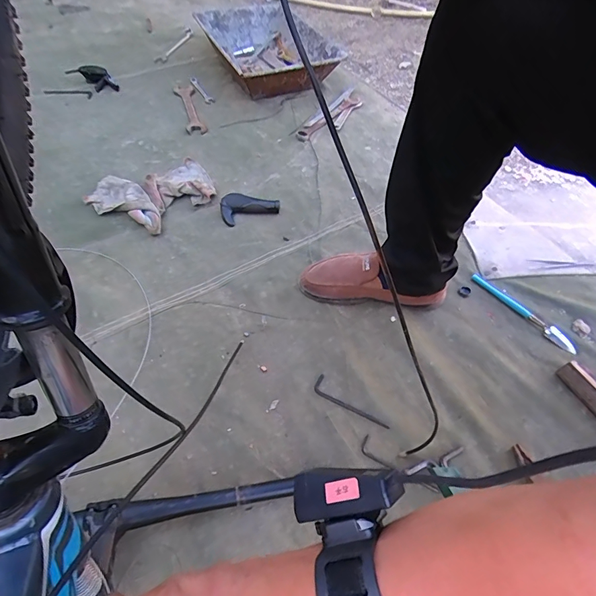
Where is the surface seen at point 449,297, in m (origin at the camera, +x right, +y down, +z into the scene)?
(0.279, -0.001, 0.723)

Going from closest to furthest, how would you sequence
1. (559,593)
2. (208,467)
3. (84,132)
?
(559,593) → (208,467) → (84,132)

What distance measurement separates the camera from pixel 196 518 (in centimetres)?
49.7

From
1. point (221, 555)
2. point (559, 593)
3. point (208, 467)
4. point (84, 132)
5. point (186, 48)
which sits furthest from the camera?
point (186, 48)

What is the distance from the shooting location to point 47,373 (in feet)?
0.744

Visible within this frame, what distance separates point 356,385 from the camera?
0.607m

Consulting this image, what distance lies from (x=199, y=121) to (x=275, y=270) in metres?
0.551

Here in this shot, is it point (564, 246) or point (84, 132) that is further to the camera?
point (84, 132)

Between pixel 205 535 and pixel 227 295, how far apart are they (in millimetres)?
377

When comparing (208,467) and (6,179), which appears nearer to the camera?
(6,179)

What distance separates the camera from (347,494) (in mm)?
250

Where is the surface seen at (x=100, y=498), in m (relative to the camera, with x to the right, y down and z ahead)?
(-0.251, 0.255, 0.498)

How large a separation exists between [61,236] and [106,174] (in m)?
0.197

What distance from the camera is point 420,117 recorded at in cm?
45.5

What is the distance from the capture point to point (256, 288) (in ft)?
2.352

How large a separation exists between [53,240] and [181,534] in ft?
2.000

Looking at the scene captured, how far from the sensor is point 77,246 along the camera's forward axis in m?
0.774

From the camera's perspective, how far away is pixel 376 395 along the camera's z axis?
599 millimetres

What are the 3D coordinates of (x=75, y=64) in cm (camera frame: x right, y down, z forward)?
(-67.9, -71.4, 119.6)

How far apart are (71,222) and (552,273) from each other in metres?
0.966

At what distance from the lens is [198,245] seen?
789mm

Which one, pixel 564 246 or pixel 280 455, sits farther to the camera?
pixel 564 246

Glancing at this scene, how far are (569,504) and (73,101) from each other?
134.9cm
